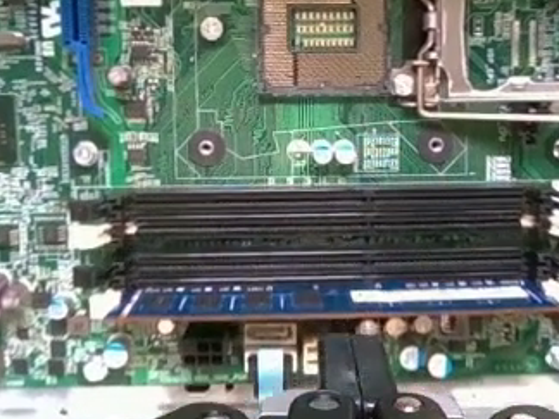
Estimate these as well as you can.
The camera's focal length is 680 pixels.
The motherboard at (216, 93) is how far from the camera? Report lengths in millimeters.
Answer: Looks like 220 millimeters.
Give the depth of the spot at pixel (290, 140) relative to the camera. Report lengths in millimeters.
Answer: Estimated at 222 millimeters.
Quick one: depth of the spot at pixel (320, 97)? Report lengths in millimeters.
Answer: It's about 220 millimeters away.
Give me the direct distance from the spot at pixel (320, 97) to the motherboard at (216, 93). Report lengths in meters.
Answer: I get 0.033 meters.
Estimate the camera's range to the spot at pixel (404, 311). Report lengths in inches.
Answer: That's 8.0 inches.
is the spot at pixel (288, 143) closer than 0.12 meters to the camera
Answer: no
